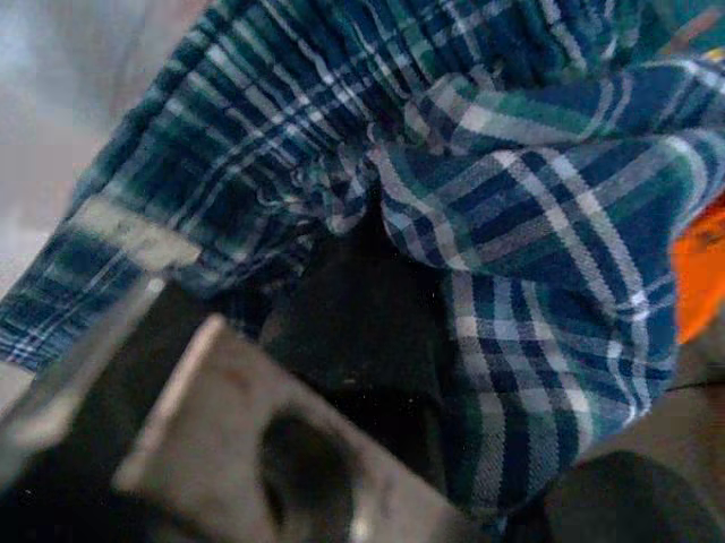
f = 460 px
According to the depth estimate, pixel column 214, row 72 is 9.9 cm from the camera.
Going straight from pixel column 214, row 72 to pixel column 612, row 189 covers 8.1 cm.
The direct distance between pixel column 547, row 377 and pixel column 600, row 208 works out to 3.1 cm.
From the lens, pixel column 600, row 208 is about 7.0 cm away.
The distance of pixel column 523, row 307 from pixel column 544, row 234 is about 1.4 cm.
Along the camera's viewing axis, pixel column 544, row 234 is 7.4 cm out.
